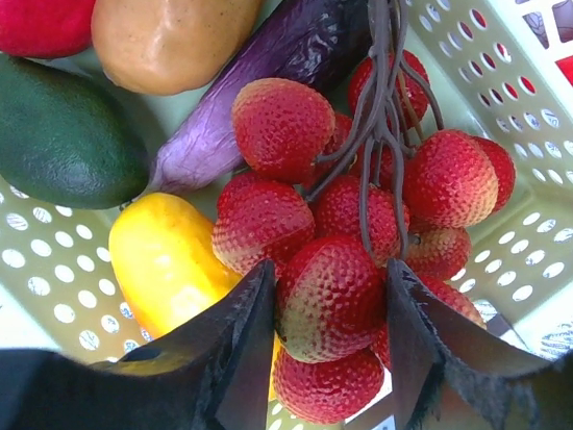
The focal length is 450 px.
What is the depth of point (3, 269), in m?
0.180
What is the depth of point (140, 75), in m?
0.181
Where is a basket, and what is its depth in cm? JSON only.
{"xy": [567, 238], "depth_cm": 18.3}
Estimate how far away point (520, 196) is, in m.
0.233
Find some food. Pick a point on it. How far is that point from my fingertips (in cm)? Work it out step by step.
Where the fingertips would meet: at (331, 271), depth ~ 14.9 cm
Food: at (177, 9), depth ~ 17.0 cm
Ahead = object depth - fingertip depth = 17.0 - 14.9 = 2.1 cm
Right of the fingertips ~ -5.8 cm
Down from the fingertips ~ -9.6 cm
Distance = sqrt(ahead**2 + right**2 + down**2) = sqrt(2.1**2 + (-5.8)**2 + (-9.6)**2) = 11.4 cm
